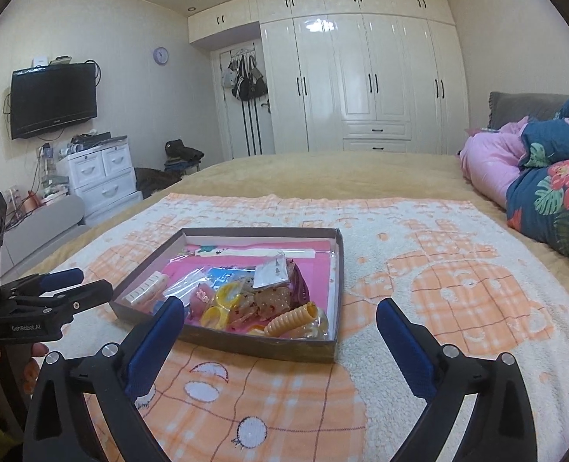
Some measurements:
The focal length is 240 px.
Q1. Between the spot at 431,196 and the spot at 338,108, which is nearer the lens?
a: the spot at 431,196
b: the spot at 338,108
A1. a: the spot at 431,196

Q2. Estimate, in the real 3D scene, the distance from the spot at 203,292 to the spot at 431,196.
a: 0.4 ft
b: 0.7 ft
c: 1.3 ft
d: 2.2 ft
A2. d: 2.2 ft

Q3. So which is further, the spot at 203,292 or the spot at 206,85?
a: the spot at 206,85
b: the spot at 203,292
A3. a: the spot at 206,85

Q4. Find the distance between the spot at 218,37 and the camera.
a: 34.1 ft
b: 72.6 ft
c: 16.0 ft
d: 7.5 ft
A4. d: 7.5 ft

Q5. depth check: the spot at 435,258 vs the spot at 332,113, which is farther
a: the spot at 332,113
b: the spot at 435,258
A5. a: the spot at 332,113

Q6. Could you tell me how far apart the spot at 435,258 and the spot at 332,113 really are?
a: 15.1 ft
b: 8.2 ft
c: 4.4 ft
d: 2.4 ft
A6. b: 8.2 ft

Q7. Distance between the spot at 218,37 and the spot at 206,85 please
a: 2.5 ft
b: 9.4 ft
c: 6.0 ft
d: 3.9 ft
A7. a: 2.5 ft

